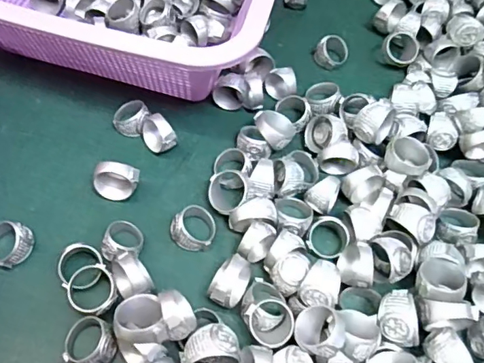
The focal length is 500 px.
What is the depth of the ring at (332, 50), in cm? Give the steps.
Endpoints: (330, 34), (330, 70)
True span ~ 2.8 cm
Apparent span = 70 - 34 = 36 px
Depth = focal length * true span / apparent span = 500 * 2.8 / 36 = 38.9 cm
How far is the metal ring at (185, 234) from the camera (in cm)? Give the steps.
Endpoints: (192, 204), (192, 251)
True span ~ 2.8 cm
Apparent span = 251 - 204 = 47 px
Depth = focal length * true span / apparent span = 500 * 2.8 / 47 = 29.8 cm
